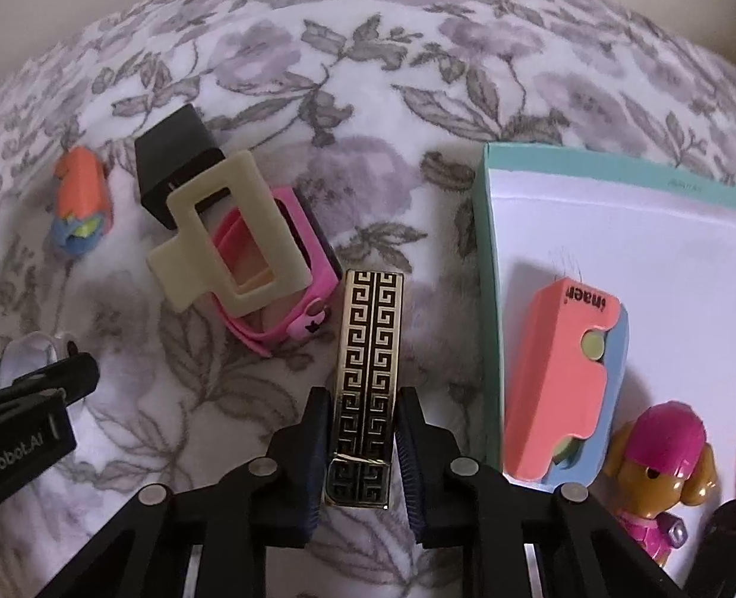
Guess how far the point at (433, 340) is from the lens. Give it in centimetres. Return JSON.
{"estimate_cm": 13.4}
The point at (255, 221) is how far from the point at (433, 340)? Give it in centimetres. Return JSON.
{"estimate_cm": 7.6}
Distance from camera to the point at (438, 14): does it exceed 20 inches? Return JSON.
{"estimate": false}
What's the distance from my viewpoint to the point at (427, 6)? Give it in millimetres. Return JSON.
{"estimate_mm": 197}
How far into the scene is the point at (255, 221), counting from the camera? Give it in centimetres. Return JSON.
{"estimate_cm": 11.1}
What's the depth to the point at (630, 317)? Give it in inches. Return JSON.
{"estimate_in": 5.0}
